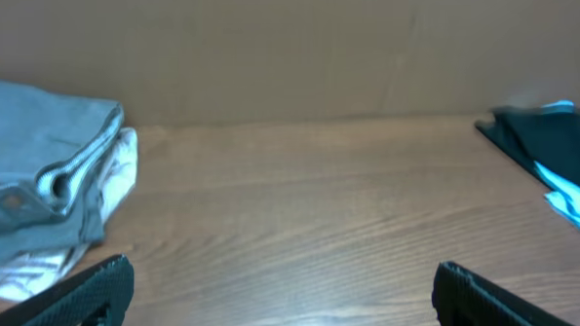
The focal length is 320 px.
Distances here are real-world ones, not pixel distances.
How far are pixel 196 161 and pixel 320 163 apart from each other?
0.693 feet

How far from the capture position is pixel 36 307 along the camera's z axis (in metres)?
0.061

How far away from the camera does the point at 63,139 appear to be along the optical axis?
1.275 ft

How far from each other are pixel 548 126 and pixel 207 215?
73.9 centimetres

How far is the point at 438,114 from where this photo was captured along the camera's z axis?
724 millimetres

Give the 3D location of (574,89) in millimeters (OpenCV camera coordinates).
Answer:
(694, -181, 775)

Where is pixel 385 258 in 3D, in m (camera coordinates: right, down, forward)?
(0.129, 0.130, 0.431)

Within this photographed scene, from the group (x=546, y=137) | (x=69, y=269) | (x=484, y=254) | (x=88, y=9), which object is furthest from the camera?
(x=546, y=137)

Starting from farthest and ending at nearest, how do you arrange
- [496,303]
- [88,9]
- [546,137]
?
[546,137]
[88,9]
[496,303]

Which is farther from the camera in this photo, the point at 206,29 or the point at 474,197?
the point at 474,197

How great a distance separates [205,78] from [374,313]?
0.431 metres

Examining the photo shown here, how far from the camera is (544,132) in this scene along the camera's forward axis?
2.215 feet

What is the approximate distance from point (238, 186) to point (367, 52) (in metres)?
0.329

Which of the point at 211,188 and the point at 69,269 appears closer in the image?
the point at 69,269

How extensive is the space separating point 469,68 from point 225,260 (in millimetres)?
606

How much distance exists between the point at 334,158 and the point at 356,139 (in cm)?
7.6

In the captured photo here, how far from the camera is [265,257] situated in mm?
412

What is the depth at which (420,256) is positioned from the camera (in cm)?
44.1

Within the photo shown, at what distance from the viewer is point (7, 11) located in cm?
39.6

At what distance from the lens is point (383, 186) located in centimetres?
53.4

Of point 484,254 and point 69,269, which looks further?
point 484,254

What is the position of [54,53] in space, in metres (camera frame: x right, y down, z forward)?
(-0.339, -0.158, 0.444)

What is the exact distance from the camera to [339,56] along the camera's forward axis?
56.0 centimetres
